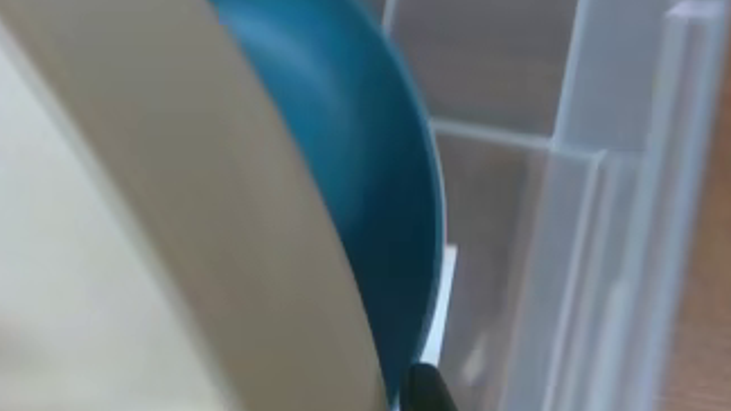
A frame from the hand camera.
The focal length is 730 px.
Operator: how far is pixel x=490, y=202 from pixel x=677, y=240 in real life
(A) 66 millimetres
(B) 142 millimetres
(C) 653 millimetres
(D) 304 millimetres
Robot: A
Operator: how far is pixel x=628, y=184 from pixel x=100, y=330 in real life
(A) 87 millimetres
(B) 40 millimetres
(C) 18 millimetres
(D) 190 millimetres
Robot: D
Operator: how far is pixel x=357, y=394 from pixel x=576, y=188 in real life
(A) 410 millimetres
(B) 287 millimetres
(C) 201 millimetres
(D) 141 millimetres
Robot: C
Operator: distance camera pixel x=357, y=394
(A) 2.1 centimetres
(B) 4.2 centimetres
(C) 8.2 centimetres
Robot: C
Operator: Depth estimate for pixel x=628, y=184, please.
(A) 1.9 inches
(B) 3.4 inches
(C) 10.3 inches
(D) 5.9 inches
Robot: C
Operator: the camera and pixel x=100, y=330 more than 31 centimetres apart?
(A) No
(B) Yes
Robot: A
